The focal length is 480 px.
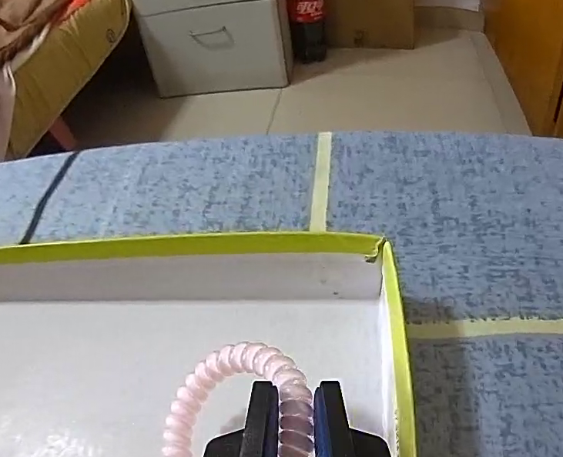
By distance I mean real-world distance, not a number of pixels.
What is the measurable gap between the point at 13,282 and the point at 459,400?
19.0 centimetres

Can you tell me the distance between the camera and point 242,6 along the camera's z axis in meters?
1.110

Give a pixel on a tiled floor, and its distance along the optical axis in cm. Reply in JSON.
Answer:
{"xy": [371, 85], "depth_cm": 124.9}

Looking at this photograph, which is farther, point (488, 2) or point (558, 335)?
point (488, 2)

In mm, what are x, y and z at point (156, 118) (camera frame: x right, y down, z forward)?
(-346, -312, 1271)

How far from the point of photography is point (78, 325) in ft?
0.602

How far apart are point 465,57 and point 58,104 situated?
1145 millimetres

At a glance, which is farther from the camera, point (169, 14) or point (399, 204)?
point (169, 14)

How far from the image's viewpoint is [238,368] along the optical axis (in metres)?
0.136

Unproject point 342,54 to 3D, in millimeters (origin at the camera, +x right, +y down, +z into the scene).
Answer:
(184, -542, 1390)

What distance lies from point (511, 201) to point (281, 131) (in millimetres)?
984

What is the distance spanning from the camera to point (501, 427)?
0.133 metres

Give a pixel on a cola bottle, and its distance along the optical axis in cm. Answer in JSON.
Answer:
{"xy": [308, 18], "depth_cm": 124.9}

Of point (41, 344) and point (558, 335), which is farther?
point (41, 344)

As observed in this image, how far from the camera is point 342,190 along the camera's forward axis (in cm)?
21.6

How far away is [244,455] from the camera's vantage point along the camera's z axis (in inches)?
3.12

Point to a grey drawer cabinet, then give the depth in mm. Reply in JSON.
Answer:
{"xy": [206, 0], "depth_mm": 1098}

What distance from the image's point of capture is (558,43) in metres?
0.743

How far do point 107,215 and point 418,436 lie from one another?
176 mm

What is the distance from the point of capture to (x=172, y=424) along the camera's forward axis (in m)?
0.125
